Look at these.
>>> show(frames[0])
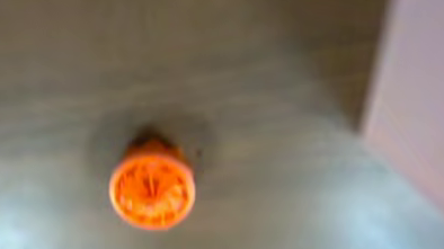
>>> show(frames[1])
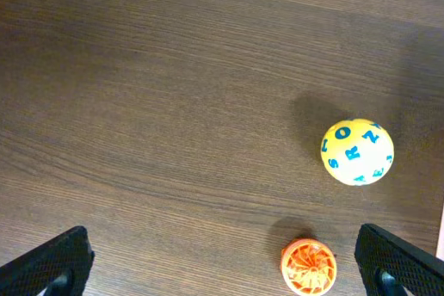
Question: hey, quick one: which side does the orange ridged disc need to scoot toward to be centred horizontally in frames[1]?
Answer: left

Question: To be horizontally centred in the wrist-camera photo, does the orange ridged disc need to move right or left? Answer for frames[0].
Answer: right

